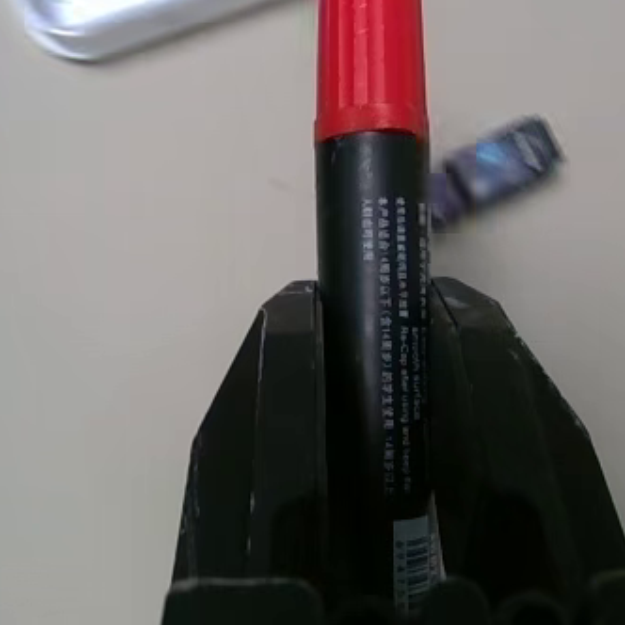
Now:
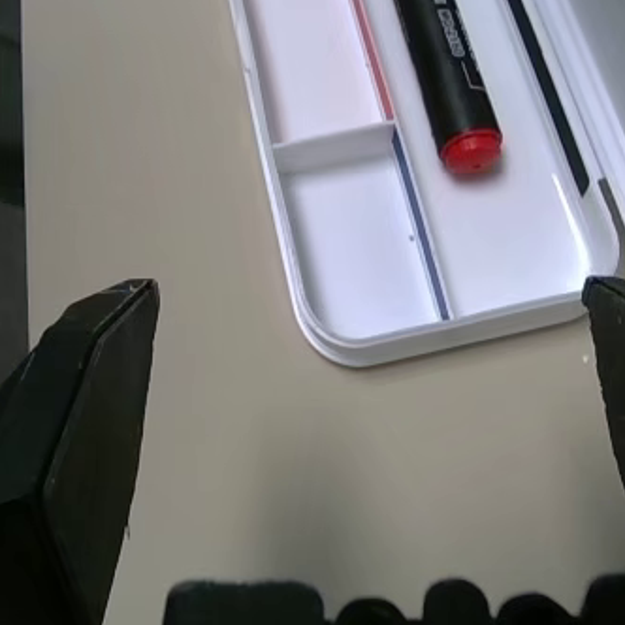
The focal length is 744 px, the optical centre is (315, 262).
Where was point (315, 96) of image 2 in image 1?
out of view
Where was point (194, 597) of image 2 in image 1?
on the gripper
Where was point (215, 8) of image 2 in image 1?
out of view
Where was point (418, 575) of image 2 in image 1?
[153, 161]
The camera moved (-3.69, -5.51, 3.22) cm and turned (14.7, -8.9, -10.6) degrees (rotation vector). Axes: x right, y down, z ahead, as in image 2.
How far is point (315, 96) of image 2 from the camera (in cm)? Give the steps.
Match in image 1: out of view, so can't triangulate
Estimated depth ≈ 23.1 cm
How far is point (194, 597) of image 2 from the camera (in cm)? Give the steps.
Match in image 1: it moves with the camera, so can't triangulate
Estimated depth ≈ 6.0 cm
